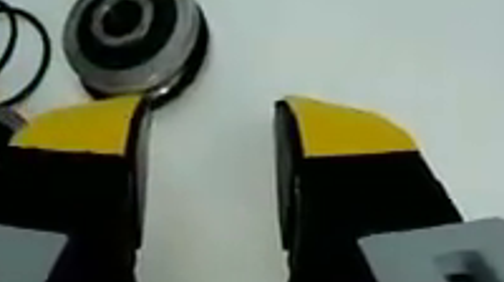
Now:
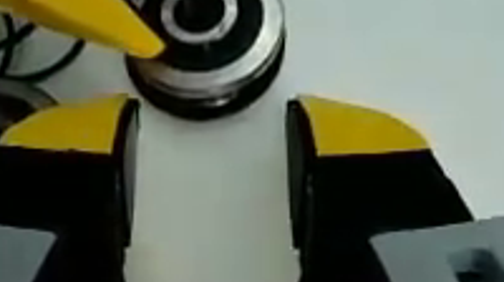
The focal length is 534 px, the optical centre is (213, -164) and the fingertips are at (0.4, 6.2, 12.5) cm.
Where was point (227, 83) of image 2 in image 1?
[154, 73]
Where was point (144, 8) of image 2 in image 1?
[79, 26]
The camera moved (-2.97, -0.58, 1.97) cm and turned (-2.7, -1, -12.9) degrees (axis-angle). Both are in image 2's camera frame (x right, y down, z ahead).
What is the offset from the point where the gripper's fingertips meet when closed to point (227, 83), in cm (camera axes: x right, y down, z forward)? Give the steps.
Match in image 1: (154, 73)
Lens distortion: too large to triangulate
Depth by eye ≈ 11.5 cm
Right of the camera ≈ 0.3 cm
Down from the camera ≈ 5.8 cm
Offset = (right, down, depth) - fingertips = (0.3, 5.8, 11.5) - (0.4, 6.2, 12.5) = (-0.1, -0.4, -1.0) cm
Between the fingers? yes
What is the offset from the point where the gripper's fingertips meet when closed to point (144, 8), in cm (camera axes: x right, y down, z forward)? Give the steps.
Match in image 1: (79, 26)
Lens distortion: too large to triangulate
Depth by eye ≈ 13.3 cm
Right of the camera ≈ -1.8 cm
Down from the camera ≈ 4.5 cm
Offset = (right, down, depth) - fingertips = (-1.8, 4.5, 13.3) - (0.4, 6.2, 12.5) = (-2.2, -1.7, 0.8) cm
Between the fingers? maybe
